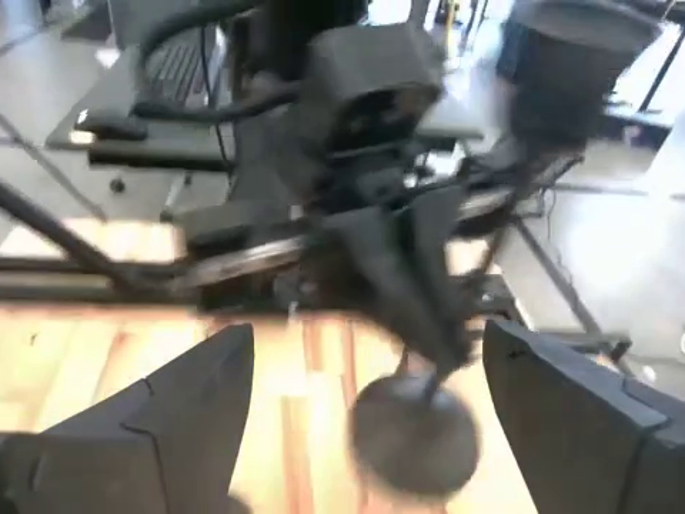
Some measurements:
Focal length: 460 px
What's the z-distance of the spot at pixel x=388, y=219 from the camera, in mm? 209 millimetres
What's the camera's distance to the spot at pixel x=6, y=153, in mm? 2241 millimetres
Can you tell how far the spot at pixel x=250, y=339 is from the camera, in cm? 9.5 centimetres
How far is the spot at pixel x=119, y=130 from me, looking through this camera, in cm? 77.2 centimetres
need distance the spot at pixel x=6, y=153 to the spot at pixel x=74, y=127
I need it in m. 1.945 metres
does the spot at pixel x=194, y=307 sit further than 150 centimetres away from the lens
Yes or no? no
